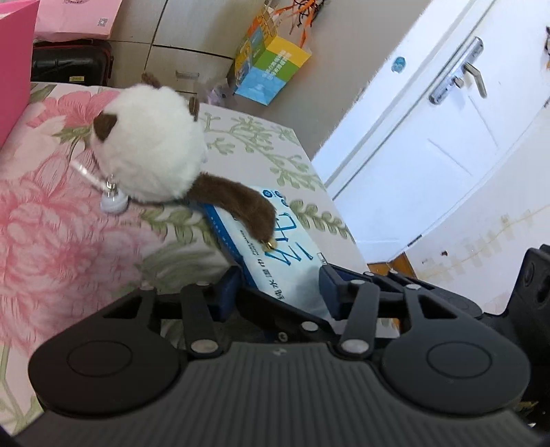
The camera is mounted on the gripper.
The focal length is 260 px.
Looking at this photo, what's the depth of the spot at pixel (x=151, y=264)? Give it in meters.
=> 0.14 meters
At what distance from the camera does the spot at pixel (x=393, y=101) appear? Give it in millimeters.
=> 469 millimeters
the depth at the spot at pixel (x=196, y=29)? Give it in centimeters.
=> 72 centimeters
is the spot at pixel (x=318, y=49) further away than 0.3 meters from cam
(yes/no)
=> yes
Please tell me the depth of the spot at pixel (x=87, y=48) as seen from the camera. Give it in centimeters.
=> 46 centimeters
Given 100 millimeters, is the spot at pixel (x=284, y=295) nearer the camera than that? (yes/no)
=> no
